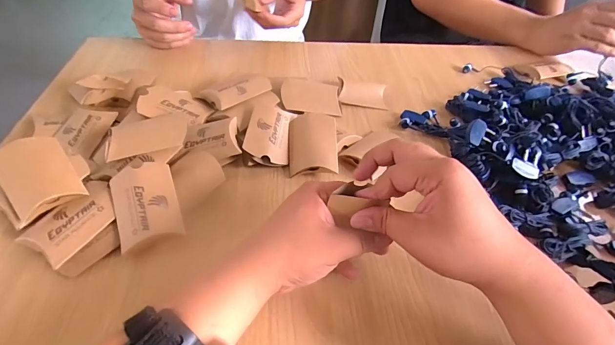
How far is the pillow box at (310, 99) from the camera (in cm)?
47.5
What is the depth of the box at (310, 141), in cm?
41.2
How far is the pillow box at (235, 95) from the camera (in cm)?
45.1
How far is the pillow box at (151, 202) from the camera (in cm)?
33.2
